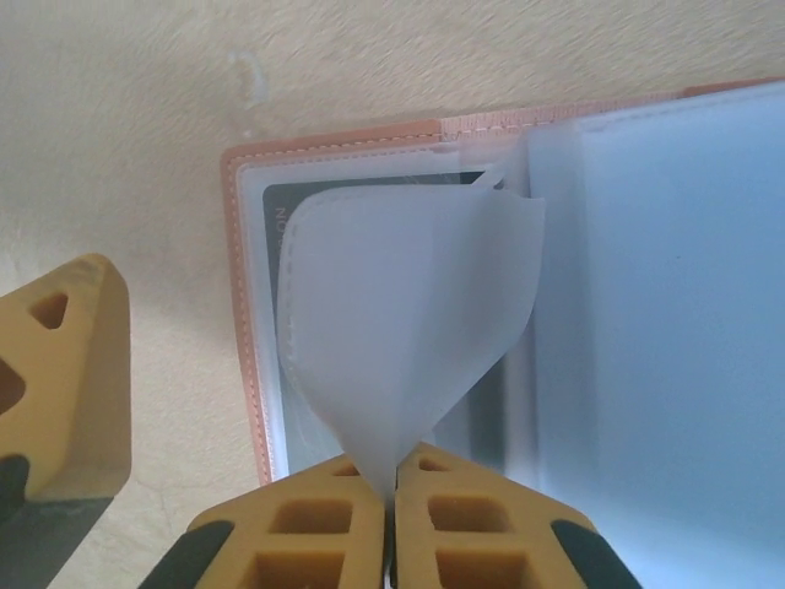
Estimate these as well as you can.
**Is `depth(the translucent sleeve leaf at (405, 306)) - depth(the dark credit card at (283, 201))` negative or positive?
(A) negative
(B) positive**
(A) negative

**If a push sent the dark credit card at (283, 201) sliding away from the translucent sleeve leaf at (405, 306), which direction would it head from the camera's viewpoint, right or left?
(A) left
(B) right**
(A) left

**Is pulling the translucent sleeve leaf at (405, 306) to the left in the photo a way to move it away from the dark credit card at (283, 201)?
(A) yes
(B) no**
(B) no

**Advising a photographer using on-camera flash on two matching objects: which risks being overexposed, the dark credit card at (283, 201) or the translucent sleeve leaf at (405, 306)?
(A) the dark credit card
(B) the translucent sleeve leaf**
(B) the translucent sleeve leaf

